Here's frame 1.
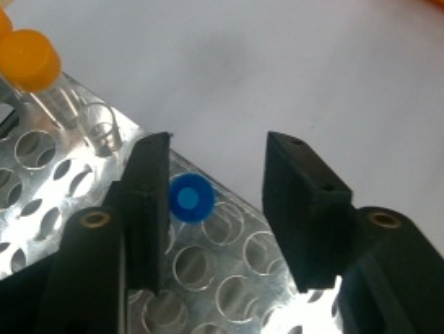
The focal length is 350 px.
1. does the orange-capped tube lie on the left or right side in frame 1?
Left
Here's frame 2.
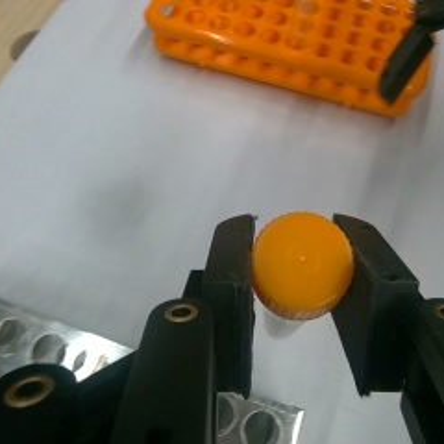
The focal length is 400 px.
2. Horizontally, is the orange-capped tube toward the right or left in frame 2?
Right
